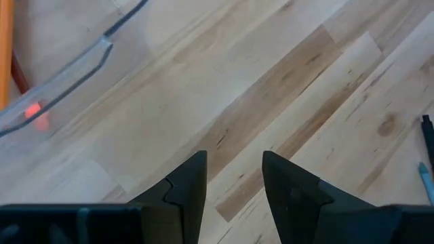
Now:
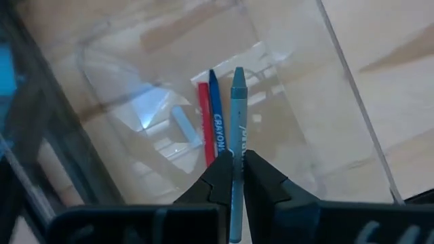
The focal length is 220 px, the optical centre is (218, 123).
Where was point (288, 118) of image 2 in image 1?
out of view
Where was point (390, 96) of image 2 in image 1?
out of view
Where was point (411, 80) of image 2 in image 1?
out of view
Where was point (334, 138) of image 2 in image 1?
out of view
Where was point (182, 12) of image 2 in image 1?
out of view
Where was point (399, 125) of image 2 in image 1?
out of view
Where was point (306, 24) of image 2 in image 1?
out of view
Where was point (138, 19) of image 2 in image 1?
out of view
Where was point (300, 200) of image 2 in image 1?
on the gripper
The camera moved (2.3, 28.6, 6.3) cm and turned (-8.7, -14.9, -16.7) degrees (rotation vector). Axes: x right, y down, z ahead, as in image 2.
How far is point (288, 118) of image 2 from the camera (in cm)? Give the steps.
In image 1: out of view, so can't triangulate
Depth ≈ 19.3 cm
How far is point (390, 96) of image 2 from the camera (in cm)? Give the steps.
In image 1: out of view, so can't triangulate
Depth ≈ 18.7 cm
